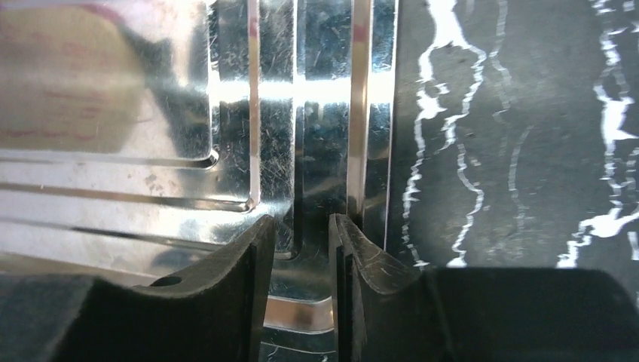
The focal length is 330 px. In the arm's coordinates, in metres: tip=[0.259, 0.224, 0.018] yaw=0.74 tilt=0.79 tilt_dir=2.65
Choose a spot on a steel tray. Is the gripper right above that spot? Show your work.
Steel tray: pixel (151, 113)
Spot straight below the gripper: (306, 218)
Offset right in the picture ≈ -0.083 m
Offset up in the picture ≈ 0.050 m
Picture right, in the arm's axes = (cos(yaw), sin(yaw)) = (cos(0.74), sin(0.74)) = (0.738, 0.674)
Picture up, in the arm's axes = (-sin(yaw), cos(yaw)) = (-0.674, 0.738)
Move = offset right × picture right + offset up × picture up = -0.083 × (0.738, 0.674) + 0.050 × (-0.674, 0.738) = (-0.095, -0.019) m
Target = tip + move = (0.259, 0.224) + (-0.095, -0.019) = (0.164, 0.205) m
Length of the move = √((-0.095)² + (-0.019)²) = 0.097 m
Lined up (within 0.02 m)? 0.097 ≥ 0.02, so no
